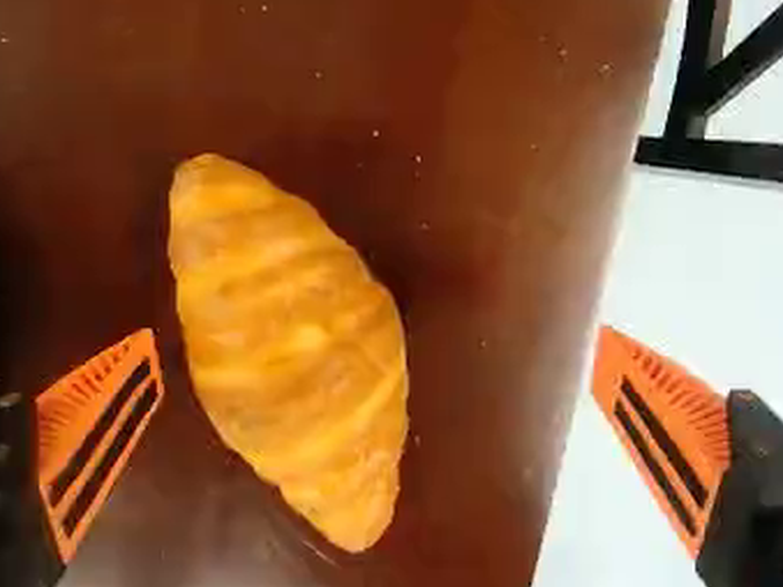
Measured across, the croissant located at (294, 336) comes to 7 cm.
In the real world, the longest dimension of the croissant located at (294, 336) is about 13 cm.
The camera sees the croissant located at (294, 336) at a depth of 16 cm.
